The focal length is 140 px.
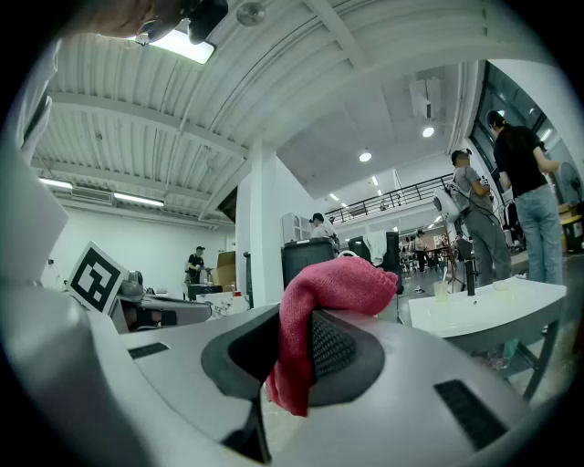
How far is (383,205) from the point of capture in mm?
5622

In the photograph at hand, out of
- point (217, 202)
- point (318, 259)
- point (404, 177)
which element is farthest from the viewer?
point (404, 177)

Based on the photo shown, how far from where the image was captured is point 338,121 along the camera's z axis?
11.108 ft

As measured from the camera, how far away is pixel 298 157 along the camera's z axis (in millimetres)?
4734

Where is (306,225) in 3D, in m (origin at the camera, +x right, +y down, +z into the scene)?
(0.283, -0.256, 3.286)

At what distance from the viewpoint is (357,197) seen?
6331 mm

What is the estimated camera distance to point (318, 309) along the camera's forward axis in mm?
93

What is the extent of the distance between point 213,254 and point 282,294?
3.440 metres

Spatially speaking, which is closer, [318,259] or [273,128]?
[318,259]

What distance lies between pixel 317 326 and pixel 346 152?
596.3 cm

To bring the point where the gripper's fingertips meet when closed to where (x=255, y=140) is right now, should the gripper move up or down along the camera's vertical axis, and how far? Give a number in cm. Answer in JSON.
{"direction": "up", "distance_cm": 150.5}

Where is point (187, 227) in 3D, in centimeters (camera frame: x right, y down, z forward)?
(-314.3, -26.2, 346.9)

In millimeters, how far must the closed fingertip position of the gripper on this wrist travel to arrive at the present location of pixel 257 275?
1320

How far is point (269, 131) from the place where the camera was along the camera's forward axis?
5.447 ft

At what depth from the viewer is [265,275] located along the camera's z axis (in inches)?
50.56

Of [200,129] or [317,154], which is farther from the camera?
[317,154]

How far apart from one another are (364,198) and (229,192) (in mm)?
6101

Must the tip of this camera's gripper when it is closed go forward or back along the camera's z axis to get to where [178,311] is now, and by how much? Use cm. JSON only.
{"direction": "forward", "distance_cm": 2.5}

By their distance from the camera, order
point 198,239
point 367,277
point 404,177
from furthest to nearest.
point 404,177
point 198,239
point 367,277

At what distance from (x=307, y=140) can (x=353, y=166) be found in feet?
8.083

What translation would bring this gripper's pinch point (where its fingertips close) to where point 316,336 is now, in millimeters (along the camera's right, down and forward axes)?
(23, 19, -20)

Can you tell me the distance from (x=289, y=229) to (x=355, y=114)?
13.461 feet

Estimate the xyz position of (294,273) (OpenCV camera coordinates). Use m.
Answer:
(-0.001, 0.392, 1.441)

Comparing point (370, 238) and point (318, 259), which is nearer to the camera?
point (370, 238)

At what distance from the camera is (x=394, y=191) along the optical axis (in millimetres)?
5478

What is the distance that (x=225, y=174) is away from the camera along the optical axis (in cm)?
237.9

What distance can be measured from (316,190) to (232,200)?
4.239 meters
